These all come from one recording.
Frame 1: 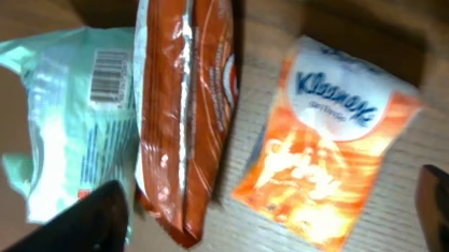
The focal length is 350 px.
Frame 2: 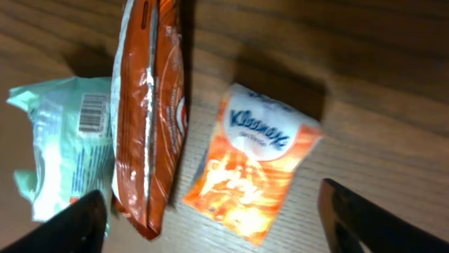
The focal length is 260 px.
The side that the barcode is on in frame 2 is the left.
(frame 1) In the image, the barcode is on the left.
